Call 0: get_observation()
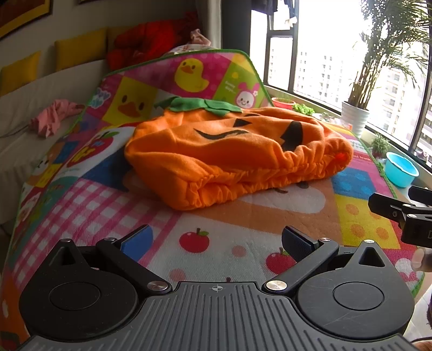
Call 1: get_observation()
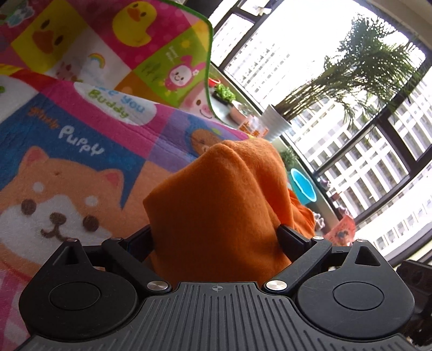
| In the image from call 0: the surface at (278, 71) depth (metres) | 2.927 |
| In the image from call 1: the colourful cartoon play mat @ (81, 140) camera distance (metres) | 0.201 |
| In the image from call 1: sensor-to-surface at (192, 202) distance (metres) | 0.130 |
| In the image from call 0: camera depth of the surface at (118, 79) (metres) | 0.678 |
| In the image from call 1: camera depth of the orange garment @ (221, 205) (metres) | 0.126 |
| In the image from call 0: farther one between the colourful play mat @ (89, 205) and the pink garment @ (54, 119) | pink garment |
